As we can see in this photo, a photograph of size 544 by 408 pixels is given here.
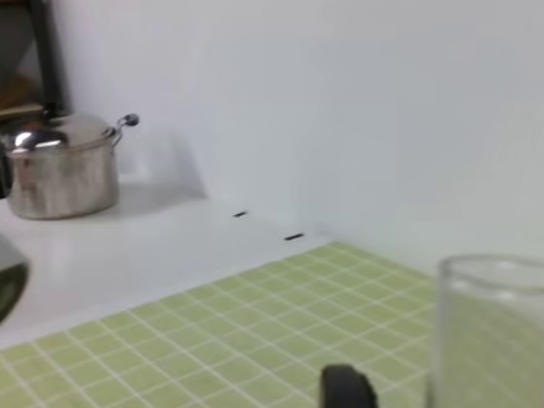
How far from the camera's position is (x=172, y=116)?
54.82 inches

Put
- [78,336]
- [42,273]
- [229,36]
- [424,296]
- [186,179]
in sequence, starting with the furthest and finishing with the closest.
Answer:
[186,179], [229,36], [42,273], [424,296], [78,336]

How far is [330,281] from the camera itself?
3.056 ft

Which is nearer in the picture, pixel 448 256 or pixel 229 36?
pixel 448 256

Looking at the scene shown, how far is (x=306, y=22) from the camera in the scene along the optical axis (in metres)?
1.04

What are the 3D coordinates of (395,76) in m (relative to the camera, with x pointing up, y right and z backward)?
(0.153, 0.147, -0.936)

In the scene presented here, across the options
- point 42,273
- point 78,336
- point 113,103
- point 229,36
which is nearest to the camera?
point 78,336

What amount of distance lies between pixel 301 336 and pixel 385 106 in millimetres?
327

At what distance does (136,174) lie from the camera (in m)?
1.54

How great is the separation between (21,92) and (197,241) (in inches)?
38.96

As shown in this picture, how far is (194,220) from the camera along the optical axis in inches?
48.15

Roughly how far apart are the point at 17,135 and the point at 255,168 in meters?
0.41

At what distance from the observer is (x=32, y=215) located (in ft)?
4.16

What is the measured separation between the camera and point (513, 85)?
0.81 meters

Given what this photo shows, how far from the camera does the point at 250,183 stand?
48.56 inches

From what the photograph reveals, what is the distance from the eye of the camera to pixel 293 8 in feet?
3.47

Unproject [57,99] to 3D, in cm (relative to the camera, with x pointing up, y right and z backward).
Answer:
(24.8, -51.0, -178.9)

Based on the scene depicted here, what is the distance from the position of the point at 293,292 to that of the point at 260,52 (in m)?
0.41

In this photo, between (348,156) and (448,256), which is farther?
(348,156)

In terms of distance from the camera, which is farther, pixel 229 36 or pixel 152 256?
pixel 229 36

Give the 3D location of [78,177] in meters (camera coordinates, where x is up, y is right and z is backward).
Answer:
(0.045, -0.327, -1.261)

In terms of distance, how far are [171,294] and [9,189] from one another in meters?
0.51

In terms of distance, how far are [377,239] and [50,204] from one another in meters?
0.57
